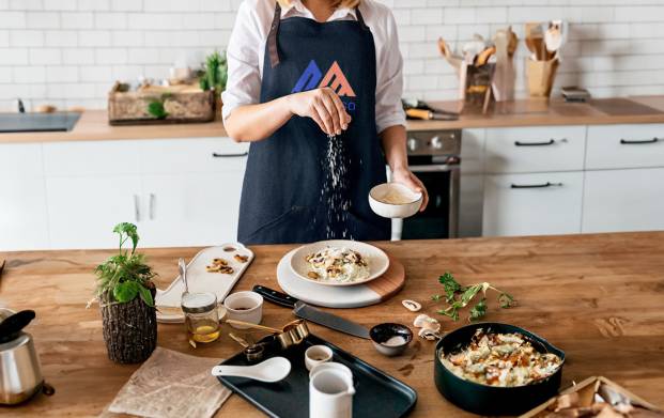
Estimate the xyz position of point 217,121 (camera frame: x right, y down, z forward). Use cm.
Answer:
(-63, -49, 418)

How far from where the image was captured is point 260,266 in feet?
7.41

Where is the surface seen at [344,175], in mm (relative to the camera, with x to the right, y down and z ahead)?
(47, -123, 2793)

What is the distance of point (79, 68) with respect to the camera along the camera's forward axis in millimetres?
4484

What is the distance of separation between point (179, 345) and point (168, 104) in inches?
96.1

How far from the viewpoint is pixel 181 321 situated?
1945mm

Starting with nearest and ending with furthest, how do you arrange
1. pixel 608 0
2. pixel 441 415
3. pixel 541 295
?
pixel 441 415
pixel 541 295
pixel 608 0

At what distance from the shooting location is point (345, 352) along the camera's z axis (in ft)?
5.85

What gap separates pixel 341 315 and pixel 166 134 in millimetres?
2274

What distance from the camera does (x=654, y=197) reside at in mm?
4398

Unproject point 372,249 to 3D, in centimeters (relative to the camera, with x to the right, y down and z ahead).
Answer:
(13, 13, 232)

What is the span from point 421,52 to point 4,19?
97.1 inches

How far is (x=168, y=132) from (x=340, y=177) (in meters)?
1.49

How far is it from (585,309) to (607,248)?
45 cm

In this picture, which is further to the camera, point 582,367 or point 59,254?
point 59,254

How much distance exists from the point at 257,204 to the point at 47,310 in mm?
993

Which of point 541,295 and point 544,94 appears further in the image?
point 544,94

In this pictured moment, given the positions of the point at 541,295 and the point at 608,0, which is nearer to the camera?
the point at 541,295

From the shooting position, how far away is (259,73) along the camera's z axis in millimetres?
2719

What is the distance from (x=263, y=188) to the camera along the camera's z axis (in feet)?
9.25

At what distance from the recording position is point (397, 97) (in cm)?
281

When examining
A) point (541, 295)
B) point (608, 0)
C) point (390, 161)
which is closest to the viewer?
point (541, 295)

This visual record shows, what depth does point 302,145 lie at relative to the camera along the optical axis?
2.76m
